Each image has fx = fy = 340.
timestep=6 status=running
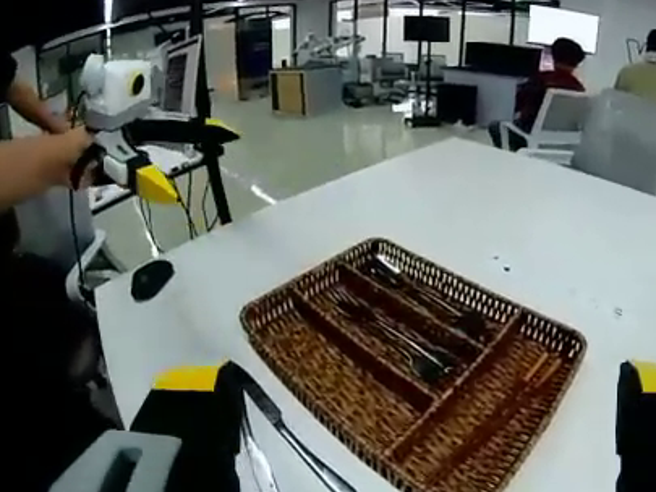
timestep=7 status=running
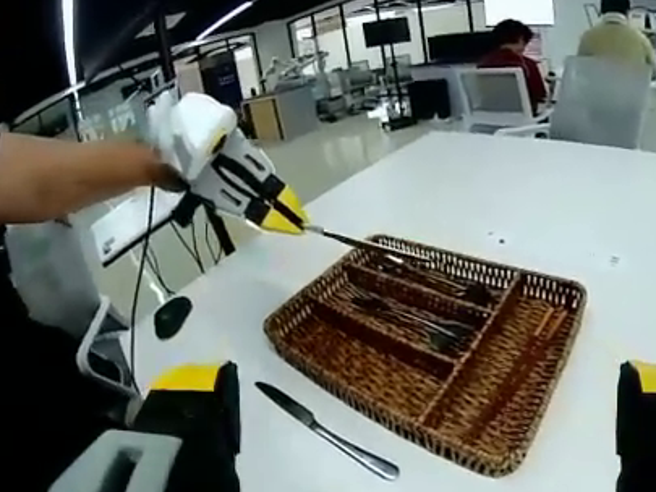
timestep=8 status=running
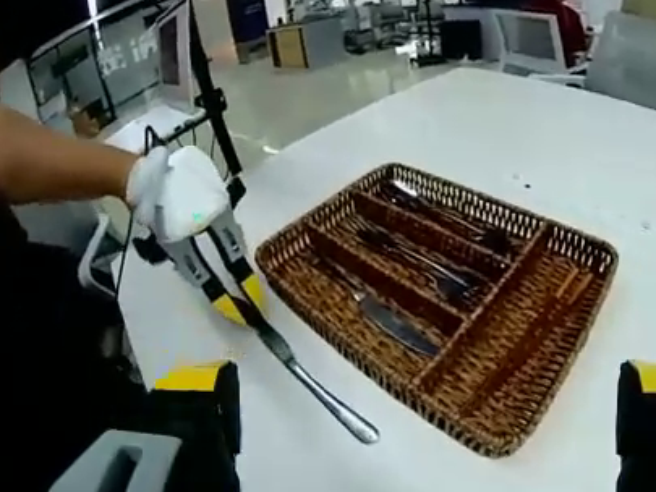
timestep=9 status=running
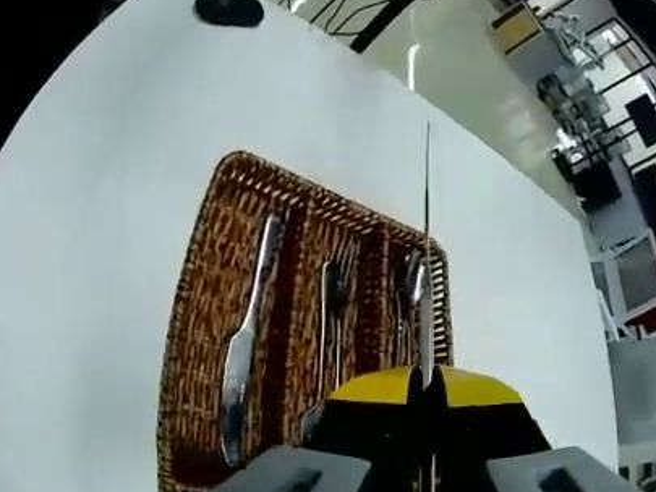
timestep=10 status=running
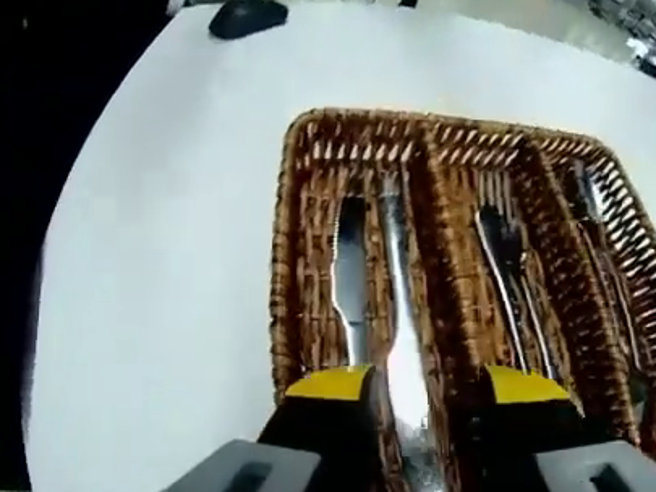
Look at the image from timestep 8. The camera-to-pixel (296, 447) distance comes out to 0.3 metres.
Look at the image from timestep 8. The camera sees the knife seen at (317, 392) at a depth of 0.3 metres.
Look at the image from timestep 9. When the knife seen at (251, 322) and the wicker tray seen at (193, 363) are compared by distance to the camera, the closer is the wicker tray.
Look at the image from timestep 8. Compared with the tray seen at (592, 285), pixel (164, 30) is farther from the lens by 0.4 metres.
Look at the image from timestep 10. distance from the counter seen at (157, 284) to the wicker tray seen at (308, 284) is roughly 0.1 metres
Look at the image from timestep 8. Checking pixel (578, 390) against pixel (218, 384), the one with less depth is pixel (218, 384).
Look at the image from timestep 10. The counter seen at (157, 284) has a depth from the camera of 0.2 metres.
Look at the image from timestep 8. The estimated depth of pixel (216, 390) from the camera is 0.1 metres.
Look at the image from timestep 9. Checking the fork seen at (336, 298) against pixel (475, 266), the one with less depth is the fork seen at (336, 298).
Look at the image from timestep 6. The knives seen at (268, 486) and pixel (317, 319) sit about 0.2 metres from each other.
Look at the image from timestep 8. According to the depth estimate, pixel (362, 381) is 0.3 metres from the camera.
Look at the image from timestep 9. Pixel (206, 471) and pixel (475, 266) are 0.5 metres apart.
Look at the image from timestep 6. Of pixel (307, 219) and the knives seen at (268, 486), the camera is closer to the knives seen at (268, 486).
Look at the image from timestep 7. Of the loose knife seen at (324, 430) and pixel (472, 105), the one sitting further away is pixel (472, 105).
